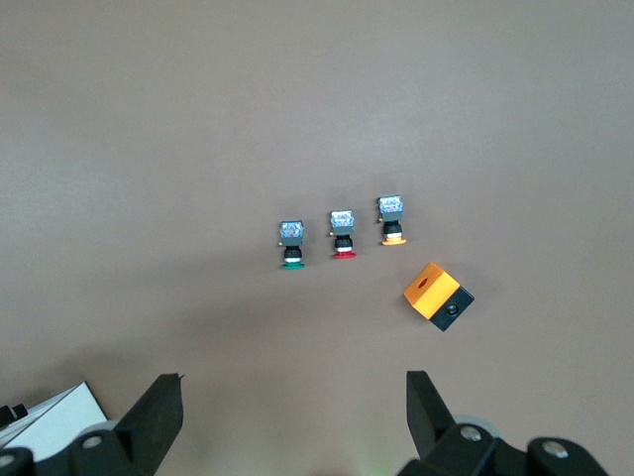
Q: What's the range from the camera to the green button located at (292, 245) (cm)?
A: 62.2 centimetres or so.
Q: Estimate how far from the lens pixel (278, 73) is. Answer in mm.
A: Somewhere near 603 millimetres.
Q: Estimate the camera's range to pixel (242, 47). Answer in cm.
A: Looks like 59.8 centimetres.
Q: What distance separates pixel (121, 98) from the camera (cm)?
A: Around 61.3 centimetres.
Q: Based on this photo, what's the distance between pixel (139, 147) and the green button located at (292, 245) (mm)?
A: Around 299 millimetres.
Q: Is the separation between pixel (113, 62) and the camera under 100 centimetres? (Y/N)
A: Y
